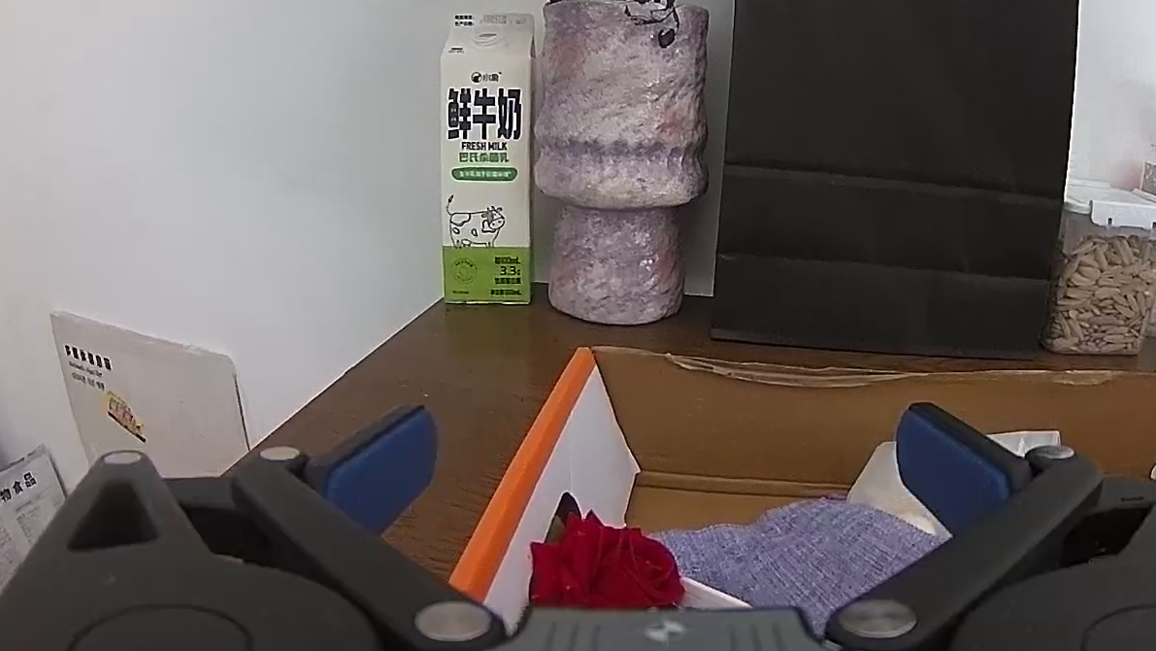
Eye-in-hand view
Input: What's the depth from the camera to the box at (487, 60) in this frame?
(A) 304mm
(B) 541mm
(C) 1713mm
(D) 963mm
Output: B
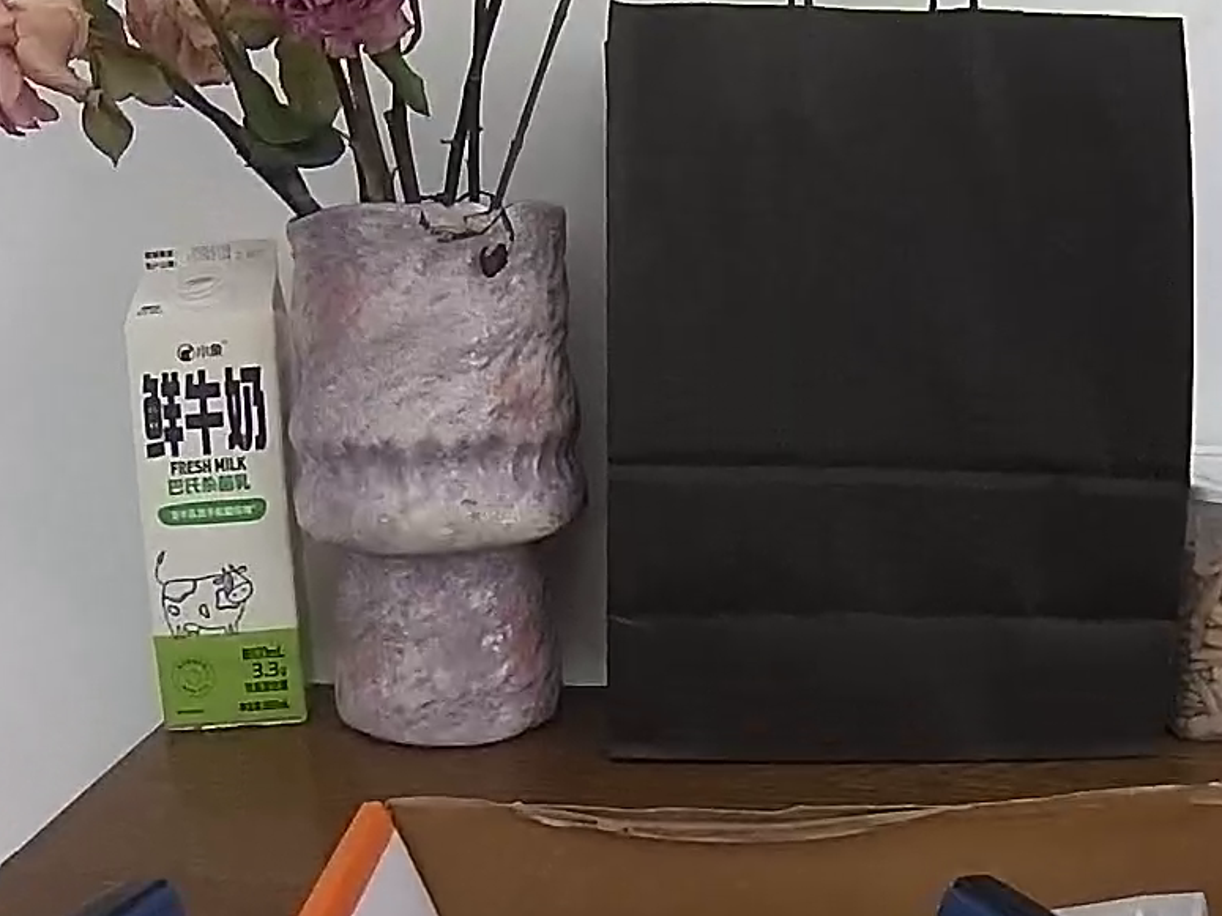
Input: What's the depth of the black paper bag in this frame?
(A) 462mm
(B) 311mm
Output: A
